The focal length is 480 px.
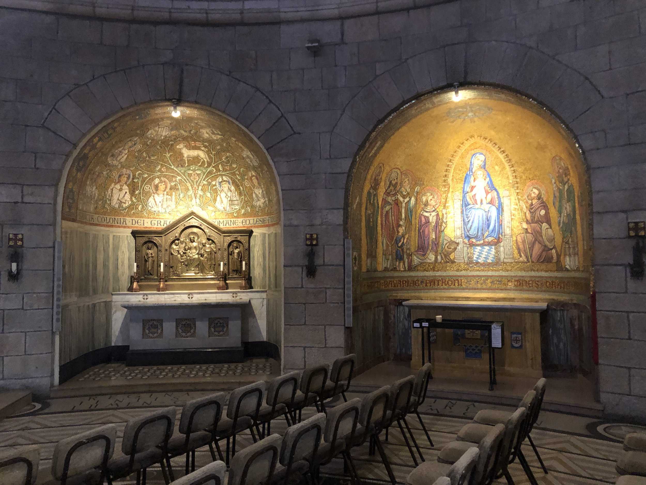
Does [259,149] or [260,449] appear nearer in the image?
[260,449]

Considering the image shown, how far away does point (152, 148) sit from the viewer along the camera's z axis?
401 inches

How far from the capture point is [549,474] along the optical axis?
16.1ft

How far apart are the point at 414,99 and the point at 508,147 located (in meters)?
2.54

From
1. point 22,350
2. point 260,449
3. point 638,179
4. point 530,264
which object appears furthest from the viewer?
point 530,264

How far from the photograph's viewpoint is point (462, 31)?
783 cm

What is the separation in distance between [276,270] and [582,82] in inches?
257

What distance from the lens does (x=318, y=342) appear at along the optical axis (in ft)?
27.2

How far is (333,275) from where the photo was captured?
27.2 feet

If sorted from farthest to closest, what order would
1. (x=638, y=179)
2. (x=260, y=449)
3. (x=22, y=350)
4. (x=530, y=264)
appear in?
(x=530, y=264) → (x=22, y=350) → (x=638, y=179) → (x=260, y=449)

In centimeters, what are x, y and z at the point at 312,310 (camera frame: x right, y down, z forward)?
(-18, 117, 831)

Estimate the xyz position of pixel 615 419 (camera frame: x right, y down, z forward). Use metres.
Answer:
(3.97, 2.41, 6.52)

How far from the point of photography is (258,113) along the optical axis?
8.55 m

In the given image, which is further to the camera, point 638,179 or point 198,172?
point 198,172

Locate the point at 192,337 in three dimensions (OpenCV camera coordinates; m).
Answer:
(-2.70, 1.97, 9.94)

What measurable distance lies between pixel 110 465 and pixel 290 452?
1569mm

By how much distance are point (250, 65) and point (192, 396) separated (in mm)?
5785

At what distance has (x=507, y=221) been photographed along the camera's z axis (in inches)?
381

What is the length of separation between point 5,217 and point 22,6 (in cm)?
352

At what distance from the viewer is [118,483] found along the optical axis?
15.6 feet

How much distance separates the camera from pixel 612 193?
673cm

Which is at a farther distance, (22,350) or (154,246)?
(154,246)

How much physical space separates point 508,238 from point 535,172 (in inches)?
54.2
